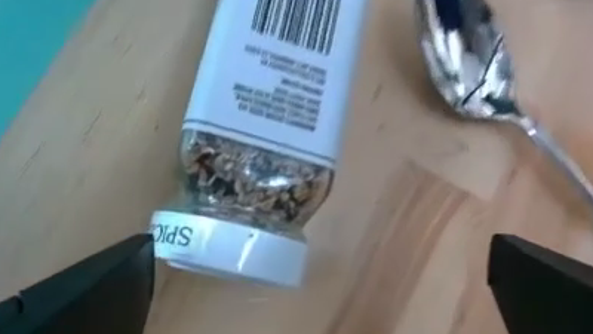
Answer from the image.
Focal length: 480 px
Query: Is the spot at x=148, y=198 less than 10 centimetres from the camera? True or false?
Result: False.
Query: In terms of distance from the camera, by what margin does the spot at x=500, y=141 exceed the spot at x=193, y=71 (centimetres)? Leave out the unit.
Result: 3
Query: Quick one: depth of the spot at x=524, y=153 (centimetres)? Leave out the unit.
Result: 20
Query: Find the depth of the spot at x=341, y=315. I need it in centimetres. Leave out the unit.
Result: 16
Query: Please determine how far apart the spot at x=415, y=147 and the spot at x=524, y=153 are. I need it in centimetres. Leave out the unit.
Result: 5
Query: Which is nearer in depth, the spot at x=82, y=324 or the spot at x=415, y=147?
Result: spot at x=82, y=324
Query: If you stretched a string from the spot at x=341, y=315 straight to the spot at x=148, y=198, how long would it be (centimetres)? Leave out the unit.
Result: 8
